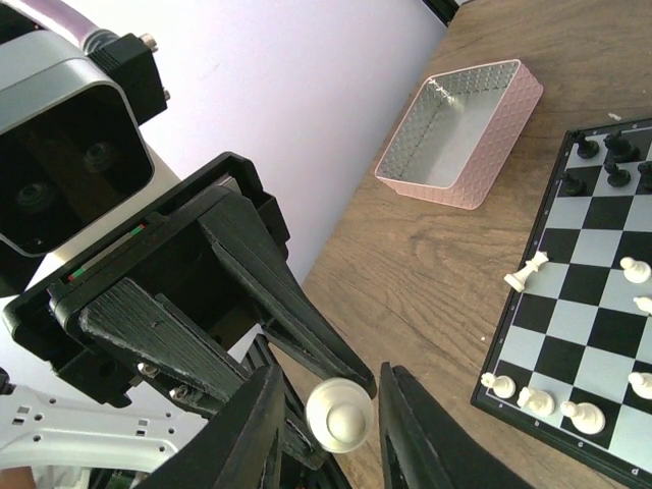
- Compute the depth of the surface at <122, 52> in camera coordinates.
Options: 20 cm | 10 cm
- 10 cm
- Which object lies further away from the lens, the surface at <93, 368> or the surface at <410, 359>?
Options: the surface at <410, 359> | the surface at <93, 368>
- the surface at <410, 359>
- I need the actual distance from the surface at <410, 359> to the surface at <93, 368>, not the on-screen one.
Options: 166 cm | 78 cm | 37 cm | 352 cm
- 37 cm
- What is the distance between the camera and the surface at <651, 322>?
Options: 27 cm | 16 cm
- 27 cm
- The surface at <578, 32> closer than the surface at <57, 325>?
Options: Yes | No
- No
